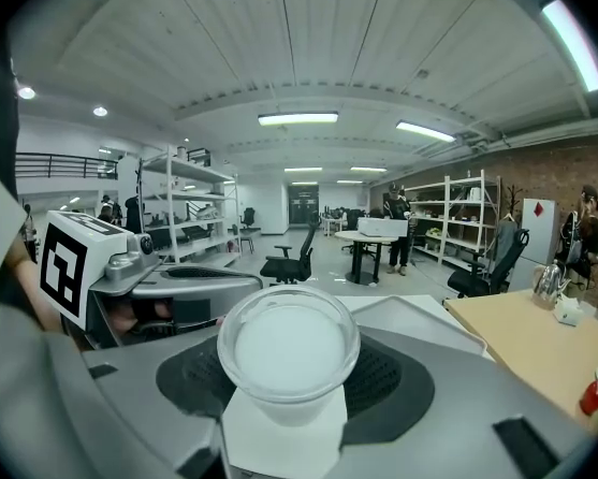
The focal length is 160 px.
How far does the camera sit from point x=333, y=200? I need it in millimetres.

5949mm.

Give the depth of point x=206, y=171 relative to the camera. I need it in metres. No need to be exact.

2.27m.

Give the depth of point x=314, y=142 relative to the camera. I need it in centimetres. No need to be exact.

366cm.

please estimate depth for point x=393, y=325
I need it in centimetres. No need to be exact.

44cm.

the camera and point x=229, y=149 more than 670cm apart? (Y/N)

N.

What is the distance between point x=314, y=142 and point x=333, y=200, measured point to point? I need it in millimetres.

2626mm.

